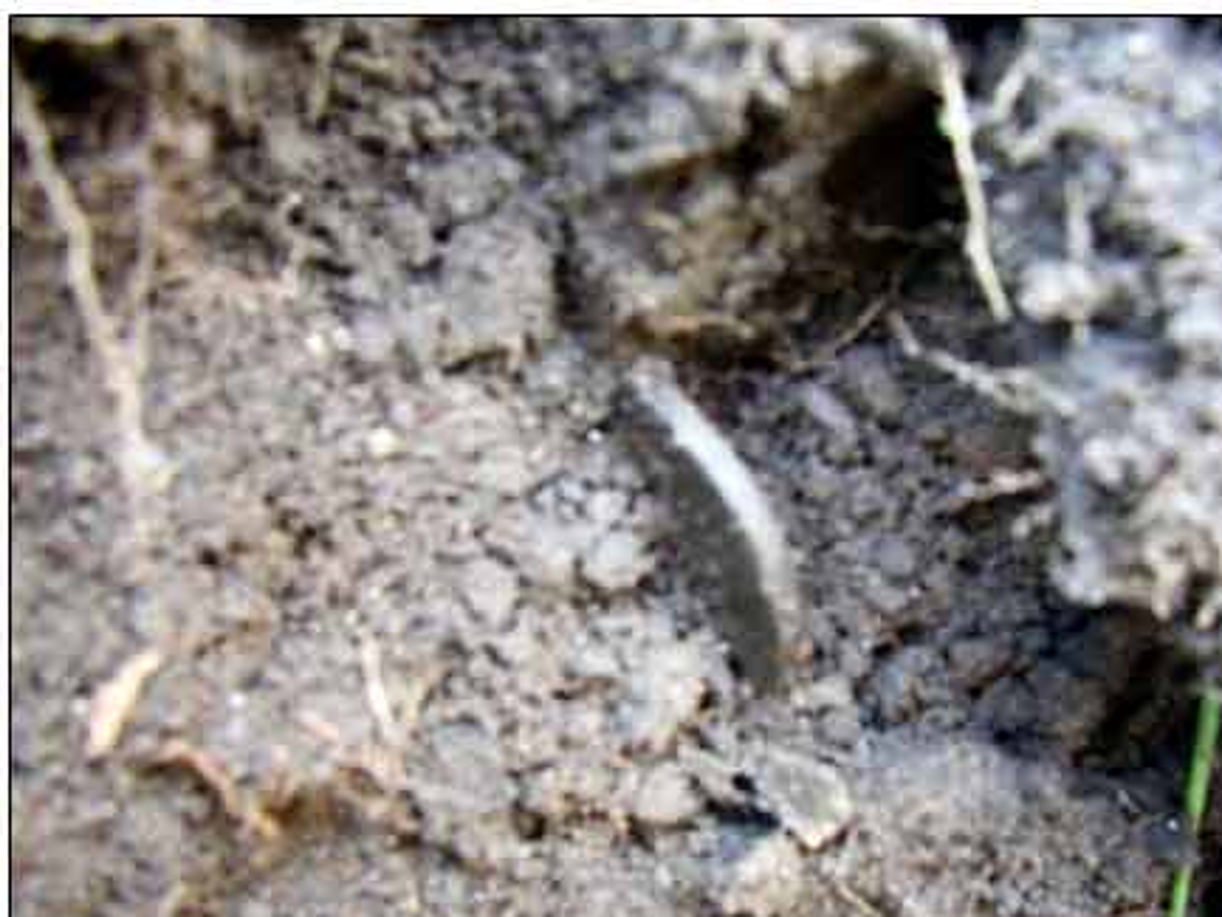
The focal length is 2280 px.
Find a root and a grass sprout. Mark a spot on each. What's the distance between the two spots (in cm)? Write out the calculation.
Root: at (91, 300), depth ≈ 14.2 cm
Grass sprout: at (1183, 878), depth ≈ 15.8 cm
Difference in the image plane ≈ 8.1 cm
Depth difference = 15.8 − 14.2 = 1.6 cm
Straight-line distance = √(difference in the image plane² + depth difference²) = √(8.1² + 1.6²) = 8.3 cm
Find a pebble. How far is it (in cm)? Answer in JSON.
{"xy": [805, 797], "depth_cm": 15.4}
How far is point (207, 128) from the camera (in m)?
0.143
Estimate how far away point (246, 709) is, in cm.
14.6
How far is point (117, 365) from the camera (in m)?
0.143
